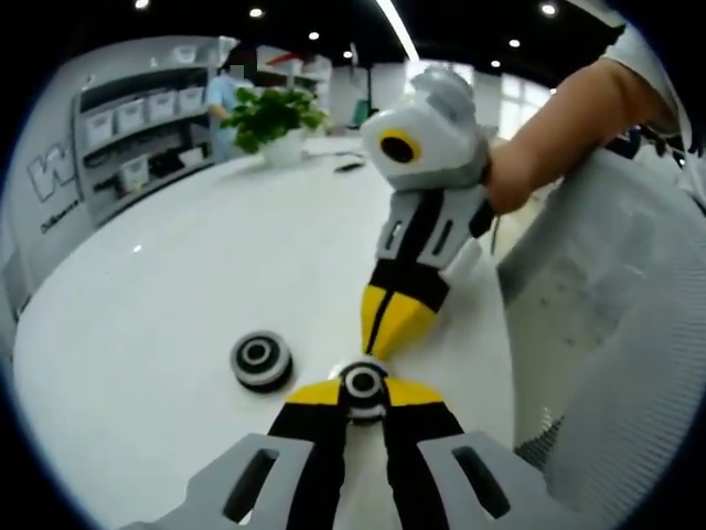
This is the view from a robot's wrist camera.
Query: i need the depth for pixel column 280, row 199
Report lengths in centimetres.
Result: I'd say 43.0 cm.
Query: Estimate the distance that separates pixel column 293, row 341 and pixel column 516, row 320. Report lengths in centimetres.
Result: 143.8 cm or so.
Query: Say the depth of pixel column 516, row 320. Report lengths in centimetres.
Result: Around 117.1 cm.
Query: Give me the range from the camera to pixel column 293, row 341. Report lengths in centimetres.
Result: 16.8 cm or so.
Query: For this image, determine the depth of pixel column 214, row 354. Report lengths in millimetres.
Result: Roughly 152 mm.
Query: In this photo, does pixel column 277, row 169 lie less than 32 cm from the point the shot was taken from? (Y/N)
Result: N
